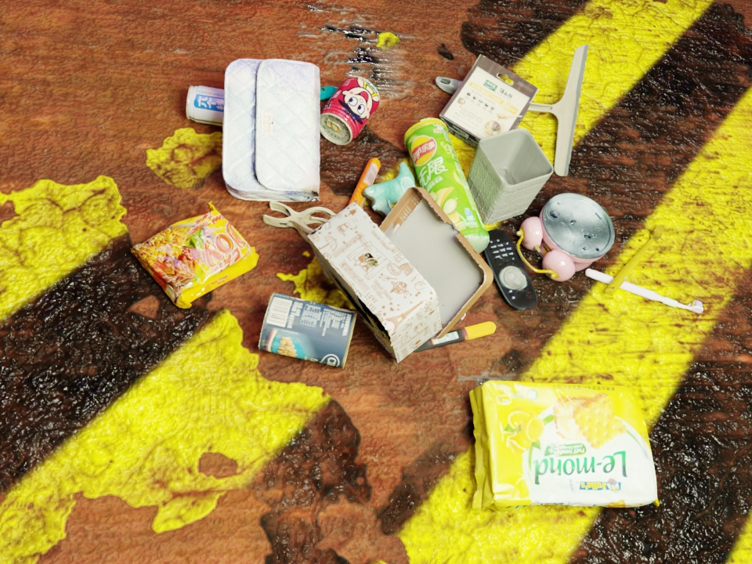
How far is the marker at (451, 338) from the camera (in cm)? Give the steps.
Edge pixels: (417, 348), (496, 327)
True size parallel to the image plane ≈ 11.2 cm
Size in the image = √((496 − 417)² + (348 − 327)²) = 82 px
Focal length ≈ 720 px
Depth = focal length × true size ÷ size in the image = 720 × 11.2 ÷ 82 = 98.3 cm
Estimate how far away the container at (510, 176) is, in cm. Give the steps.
Edge pixels: (470, 190), (550, 162)
True size parallel to the image plane ≈ 12.7 cm
Size in the image = √((550 − 470)² + (190 − 162)²) = 85 px
Depth = focal length × true size ÷ size in the image = 720 × 12.7 ÷ 85 = 107.6 cm
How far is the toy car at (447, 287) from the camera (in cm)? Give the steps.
Edge pixels: (410, 253), (448, 325)
True size parallel to the image plane ≈ 11.3 cm
Size in the image = √((448 − 410)² + (325 − 253)²) = 81 px
Depth = focal length × true size ÷ size in the image = 720 × 11.3 ÷ 81 = 100.4 cm
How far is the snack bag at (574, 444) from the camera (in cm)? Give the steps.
Edge pixels: (475, 444), (650, 444)
True size parallel to the image plane ≈ 22.3 cm
Size in the image = 650 − 475 = 175 px
Depth = focal length × true size ÷ size in the image = 720 × 22.3 ÷ 175 = 91.7 cm
